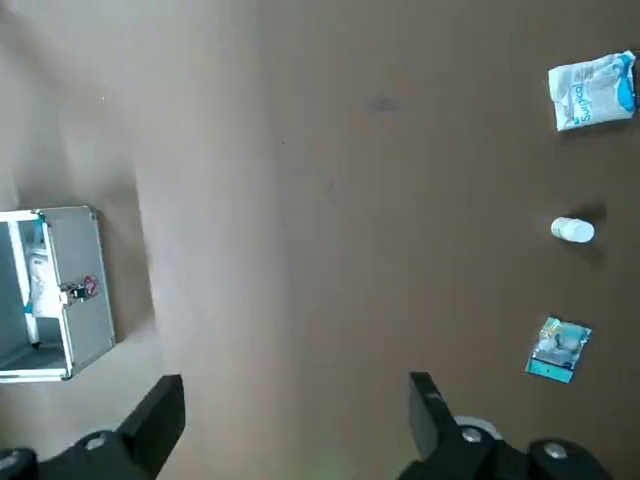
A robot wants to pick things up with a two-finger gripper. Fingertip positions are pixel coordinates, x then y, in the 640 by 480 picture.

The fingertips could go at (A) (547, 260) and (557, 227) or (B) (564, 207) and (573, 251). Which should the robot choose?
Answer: B

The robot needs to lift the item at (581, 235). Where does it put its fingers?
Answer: [[564, 245], [576, 211]]

